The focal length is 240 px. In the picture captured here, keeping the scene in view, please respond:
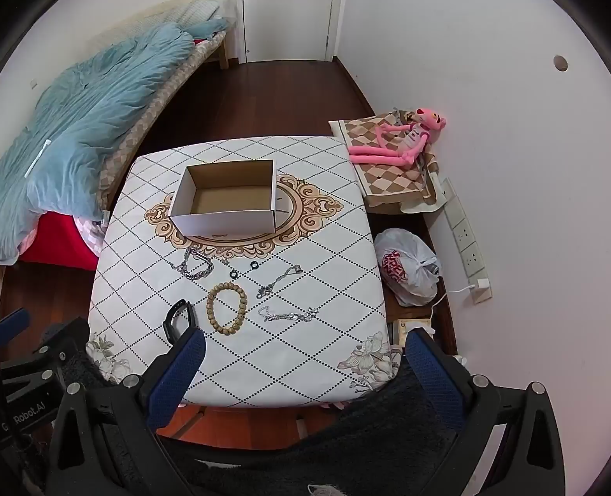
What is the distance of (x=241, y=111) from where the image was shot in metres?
1.36

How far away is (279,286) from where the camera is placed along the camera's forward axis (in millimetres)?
382

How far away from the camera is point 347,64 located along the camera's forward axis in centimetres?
160.7

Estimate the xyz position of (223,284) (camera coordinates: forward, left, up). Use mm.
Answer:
(370, 132, -58)

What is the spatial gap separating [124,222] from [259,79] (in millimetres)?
1814

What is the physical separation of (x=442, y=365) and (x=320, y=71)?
237.5cm

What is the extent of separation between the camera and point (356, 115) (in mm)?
1404

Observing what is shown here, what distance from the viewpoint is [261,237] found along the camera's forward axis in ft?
1.38

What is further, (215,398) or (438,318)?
(438,318)

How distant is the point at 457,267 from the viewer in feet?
2.33

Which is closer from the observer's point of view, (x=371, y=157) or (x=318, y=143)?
(x=318, y=143)

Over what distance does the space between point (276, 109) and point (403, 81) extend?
0.83m

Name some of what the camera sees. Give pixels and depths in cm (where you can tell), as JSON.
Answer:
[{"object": "tied plastic bag", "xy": [407, 264], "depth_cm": 70.9}, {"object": "pink plush toy", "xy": [415, 135], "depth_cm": 75.4}, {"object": "black smart band", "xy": [176, 320]}]

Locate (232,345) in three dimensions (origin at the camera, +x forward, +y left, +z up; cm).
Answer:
(33.3, 11.2, -14.8)

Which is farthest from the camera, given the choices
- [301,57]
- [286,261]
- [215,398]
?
[301,57]

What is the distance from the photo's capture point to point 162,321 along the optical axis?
33.8cm

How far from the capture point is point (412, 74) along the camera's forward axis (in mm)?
789

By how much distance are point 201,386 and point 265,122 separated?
140.3cm
